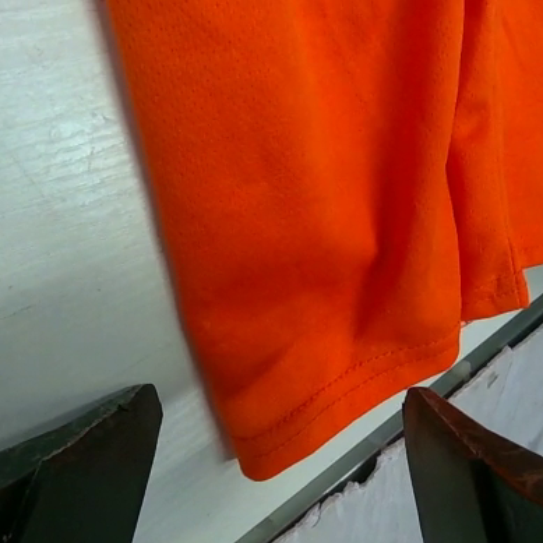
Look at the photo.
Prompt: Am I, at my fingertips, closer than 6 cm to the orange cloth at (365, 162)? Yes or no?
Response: no

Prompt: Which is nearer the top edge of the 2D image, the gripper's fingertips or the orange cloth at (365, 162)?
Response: the orange cloth at (365, 162)

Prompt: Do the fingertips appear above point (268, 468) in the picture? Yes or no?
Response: yes

